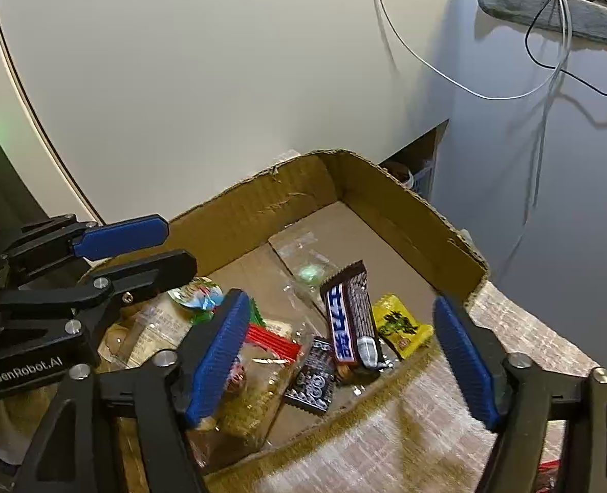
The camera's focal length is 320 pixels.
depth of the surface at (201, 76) Around 25.8 cm.
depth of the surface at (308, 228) Around 27.2 cm.
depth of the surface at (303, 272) Around 22.8 cm.
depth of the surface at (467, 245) Around 16.4 cm.
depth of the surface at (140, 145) Around 26.3 cm.
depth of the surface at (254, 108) Around 31.6 cm.
